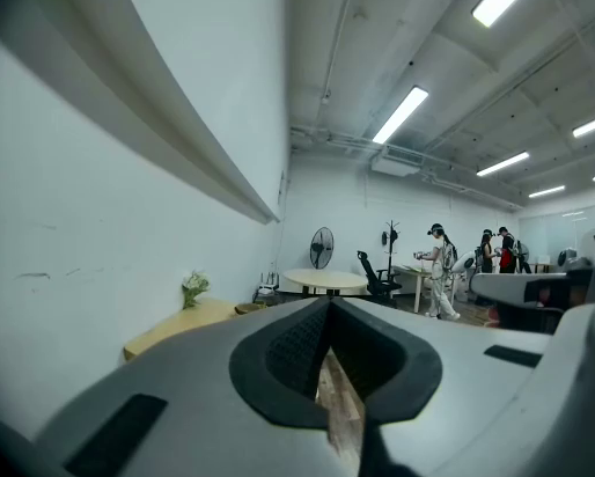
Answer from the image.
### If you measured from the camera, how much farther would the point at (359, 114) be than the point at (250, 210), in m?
0.40

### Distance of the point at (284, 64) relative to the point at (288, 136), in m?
1.50

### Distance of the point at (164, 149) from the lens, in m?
0.50

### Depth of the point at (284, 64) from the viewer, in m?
1.18

